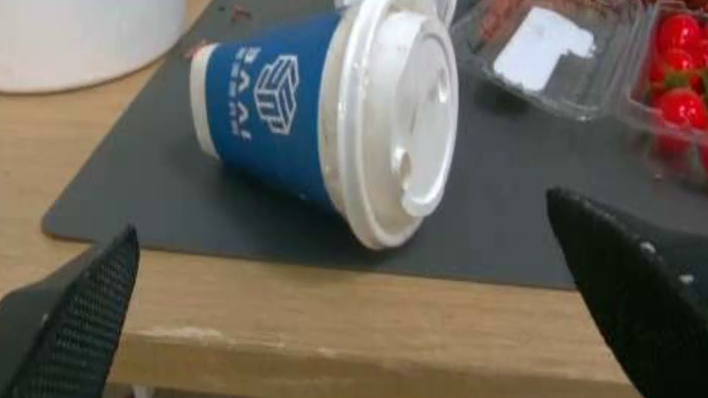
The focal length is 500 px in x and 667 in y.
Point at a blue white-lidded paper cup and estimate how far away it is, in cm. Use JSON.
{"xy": [334, 106], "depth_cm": 19.3}
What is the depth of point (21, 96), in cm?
36.8
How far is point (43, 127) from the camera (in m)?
0.33
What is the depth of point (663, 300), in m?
0.08
